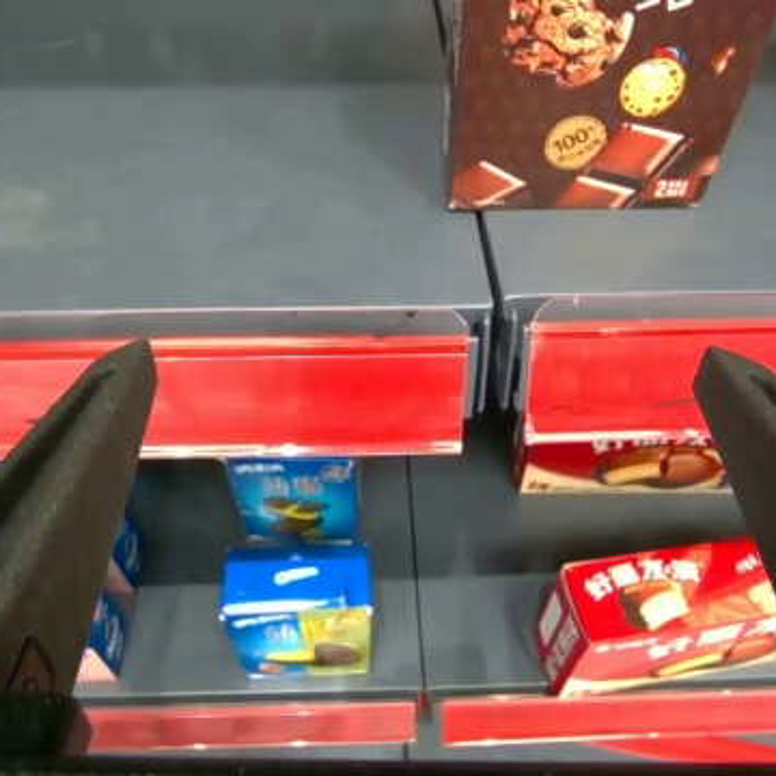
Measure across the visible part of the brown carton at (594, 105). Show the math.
Real span ≈ 9.1 cm
Endpoints: (449, 105), (740, 105)
Span in pixels = 740 − 449 = 291 px
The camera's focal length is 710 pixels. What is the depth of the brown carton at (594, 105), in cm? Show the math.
Depth = focal length × real span / span in pixels = 710 × 9.1 / 291 = 22.2 cm
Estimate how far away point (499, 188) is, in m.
0.240
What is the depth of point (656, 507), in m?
0.632
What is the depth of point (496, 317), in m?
0.225
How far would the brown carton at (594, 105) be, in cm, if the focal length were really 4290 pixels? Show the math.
Depth = focal length × real span / span in pixels = 4290 × 9.1 / 291 = 134.2 cm
